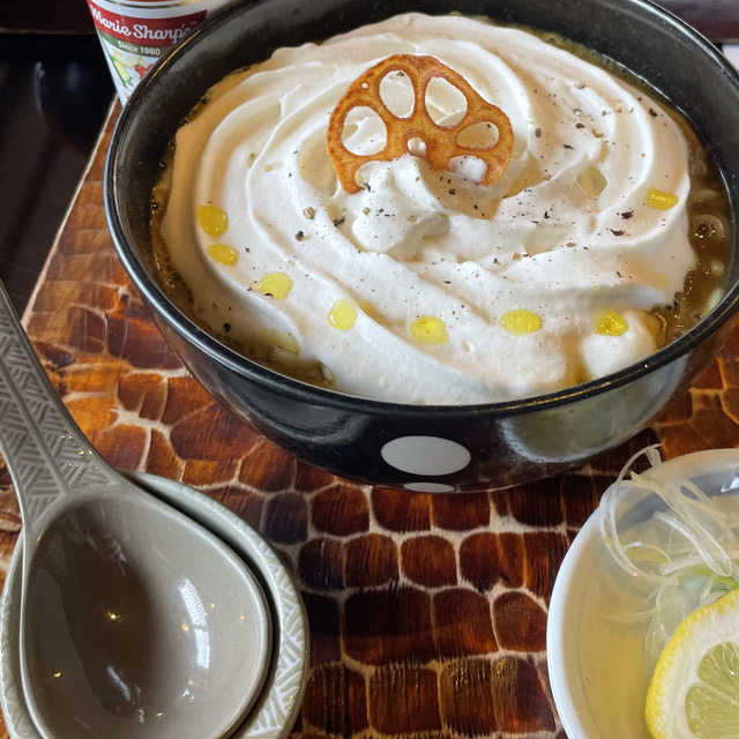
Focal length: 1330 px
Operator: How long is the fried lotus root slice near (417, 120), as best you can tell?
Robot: 2.0 inches
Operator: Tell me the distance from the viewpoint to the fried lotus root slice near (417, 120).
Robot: 14.6 inches
